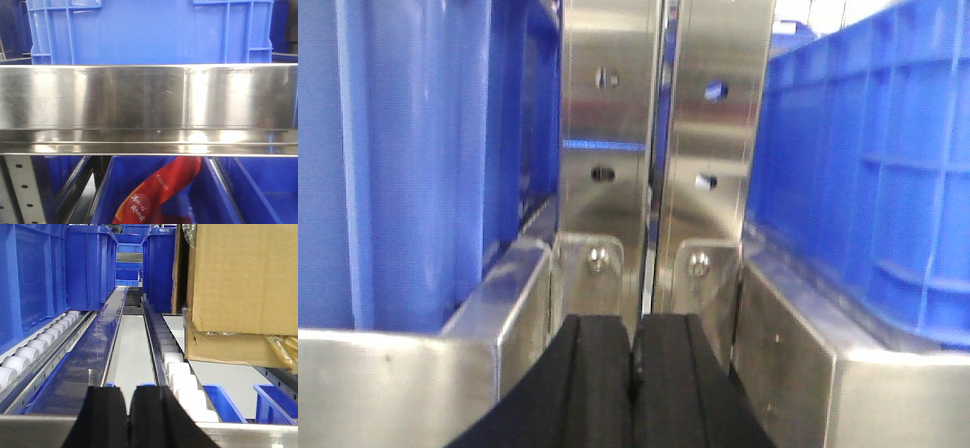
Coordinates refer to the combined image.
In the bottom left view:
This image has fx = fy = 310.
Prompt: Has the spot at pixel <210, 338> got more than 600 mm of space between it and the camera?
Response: Nope.

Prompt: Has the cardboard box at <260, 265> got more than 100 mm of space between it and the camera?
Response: Yep.

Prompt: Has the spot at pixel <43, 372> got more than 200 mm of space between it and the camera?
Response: Yep.

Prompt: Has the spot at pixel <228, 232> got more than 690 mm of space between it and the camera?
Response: Nope.

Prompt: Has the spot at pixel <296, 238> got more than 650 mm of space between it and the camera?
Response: Nope.

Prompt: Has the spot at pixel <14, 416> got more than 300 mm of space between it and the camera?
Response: Nope.

